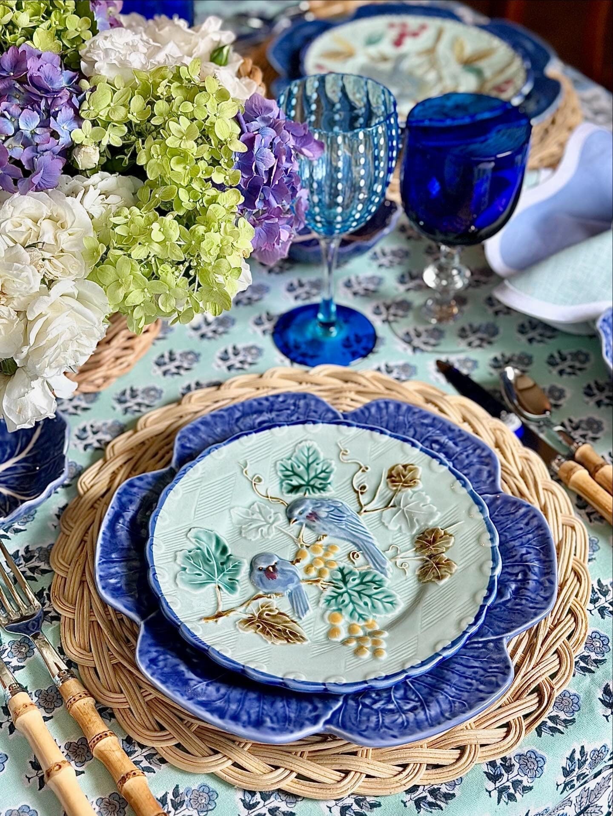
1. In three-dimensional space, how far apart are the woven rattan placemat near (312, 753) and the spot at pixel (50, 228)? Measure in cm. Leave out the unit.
35.9
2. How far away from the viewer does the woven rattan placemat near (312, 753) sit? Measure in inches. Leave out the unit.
32.5
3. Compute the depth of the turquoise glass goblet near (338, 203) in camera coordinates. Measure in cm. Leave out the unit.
103.4
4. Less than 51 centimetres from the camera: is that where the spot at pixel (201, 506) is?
No
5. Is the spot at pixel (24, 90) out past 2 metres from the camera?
No
